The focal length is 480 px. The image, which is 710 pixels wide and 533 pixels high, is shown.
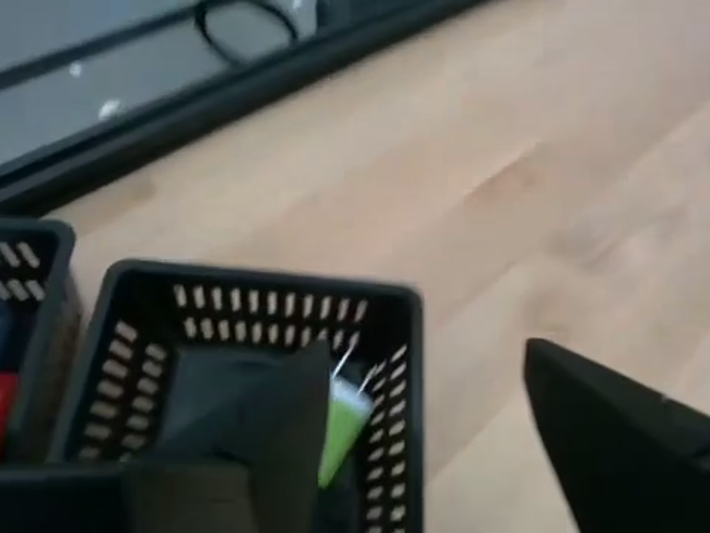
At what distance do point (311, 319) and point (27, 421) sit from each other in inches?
3.77

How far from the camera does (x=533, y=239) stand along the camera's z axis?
0.842 feet

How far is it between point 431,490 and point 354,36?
253 mm

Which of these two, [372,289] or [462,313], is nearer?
[372,289]

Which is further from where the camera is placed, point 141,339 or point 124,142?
point 124,142

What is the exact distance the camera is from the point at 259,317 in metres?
0.193

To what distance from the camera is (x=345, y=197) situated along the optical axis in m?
0.256

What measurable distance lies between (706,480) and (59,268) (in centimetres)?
18.3

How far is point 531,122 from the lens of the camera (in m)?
0.296

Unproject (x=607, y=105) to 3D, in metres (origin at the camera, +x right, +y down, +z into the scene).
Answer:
(0.169, -0.107, 0.311)

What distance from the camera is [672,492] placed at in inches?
2.24

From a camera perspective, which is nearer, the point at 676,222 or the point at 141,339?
the point at 141,339

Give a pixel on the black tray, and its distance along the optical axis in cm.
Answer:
(258, 296), 18.6 cm

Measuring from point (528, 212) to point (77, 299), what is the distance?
22.4 cm

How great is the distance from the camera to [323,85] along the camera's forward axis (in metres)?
0.290

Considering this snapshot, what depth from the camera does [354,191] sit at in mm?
258

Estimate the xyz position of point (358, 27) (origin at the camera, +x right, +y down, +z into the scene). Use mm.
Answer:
(3, -146, 293)

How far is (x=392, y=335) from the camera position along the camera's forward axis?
0.614ft
